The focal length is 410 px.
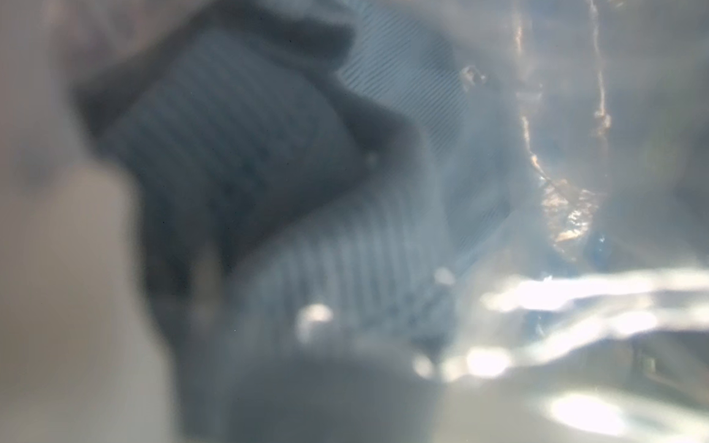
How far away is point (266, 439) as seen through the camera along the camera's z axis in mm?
85

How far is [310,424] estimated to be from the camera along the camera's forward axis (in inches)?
3.78

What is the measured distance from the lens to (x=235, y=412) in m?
0.081

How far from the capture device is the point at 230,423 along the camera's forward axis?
80 millimetres
